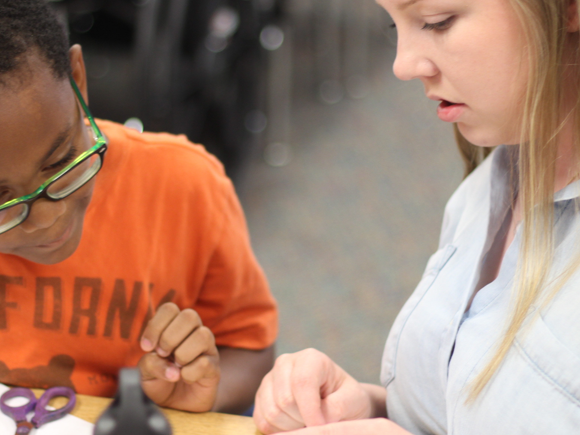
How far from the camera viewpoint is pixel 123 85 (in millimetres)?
3297

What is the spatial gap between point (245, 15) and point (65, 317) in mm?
1685

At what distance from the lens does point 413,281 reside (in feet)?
8.06

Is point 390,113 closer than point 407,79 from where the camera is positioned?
No

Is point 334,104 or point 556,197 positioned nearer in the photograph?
point 556,197

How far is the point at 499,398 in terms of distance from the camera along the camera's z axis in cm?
81

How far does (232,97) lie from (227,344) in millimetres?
1623

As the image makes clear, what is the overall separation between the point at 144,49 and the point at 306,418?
5.13 feet

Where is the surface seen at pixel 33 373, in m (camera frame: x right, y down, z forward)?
(-0.32, 0.19, 1.06)

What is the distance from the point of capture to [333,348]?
2.18 meters

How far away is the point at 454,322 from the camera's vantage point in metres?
0.90

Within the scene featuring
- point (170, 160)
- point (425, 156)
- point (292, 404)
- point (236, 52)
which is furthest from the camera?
point (425, 156)

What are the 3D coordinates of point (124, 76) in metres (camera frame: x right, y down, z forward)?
(-0.66, -0.56, 3.37)

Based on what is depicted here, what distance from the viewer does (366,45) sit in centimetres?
386

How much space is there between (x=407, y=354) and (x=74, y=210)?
1.34 feet

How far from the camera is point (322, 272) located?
8.16ft

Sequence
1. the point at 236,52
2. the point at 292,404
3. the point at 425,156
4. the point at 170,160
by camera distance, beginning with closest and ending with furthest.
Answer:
the point at 292,404 → the point at 170,160 → the point at 236,52 → the point at 425,156

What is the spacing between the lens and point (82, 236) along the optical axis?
1047 millimetres

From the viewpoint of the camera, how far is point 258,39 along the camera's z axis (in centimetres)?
265

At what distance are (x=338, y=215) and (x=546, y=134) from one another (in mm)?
1943

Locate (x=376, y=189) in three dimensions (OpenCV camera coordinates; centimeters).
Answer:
(29, -9, 290)

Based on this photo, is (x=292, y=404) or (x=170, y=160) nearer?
(x=292, y=404)

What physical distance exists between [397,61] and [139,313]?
0.47 m
